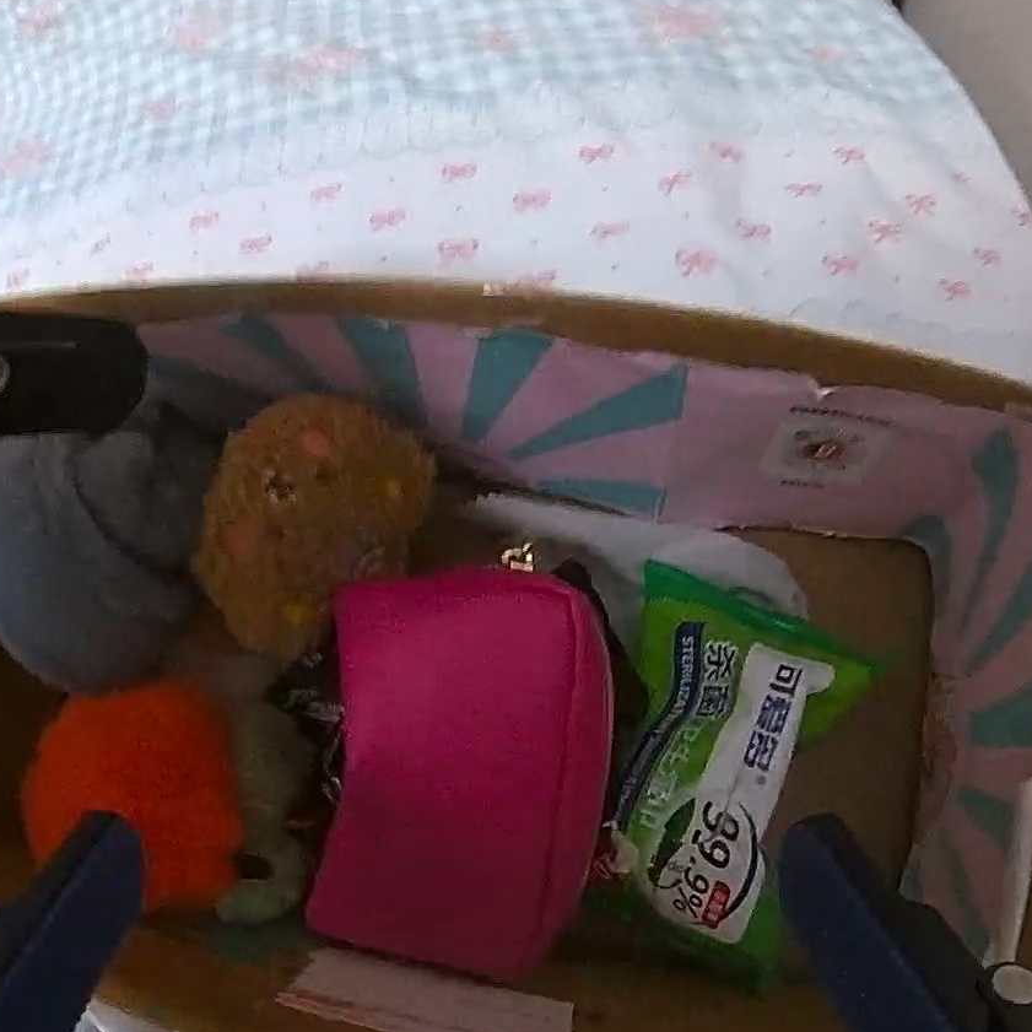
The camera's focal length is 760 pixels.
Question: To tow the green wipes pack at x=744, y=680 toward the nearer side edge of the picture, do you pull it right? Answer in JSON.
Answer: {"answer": "yes"}

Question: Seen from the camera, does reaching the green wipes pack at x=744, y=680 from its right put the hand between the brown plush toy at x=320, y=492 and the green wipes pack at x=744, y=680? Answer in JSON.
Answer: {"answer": "no"}

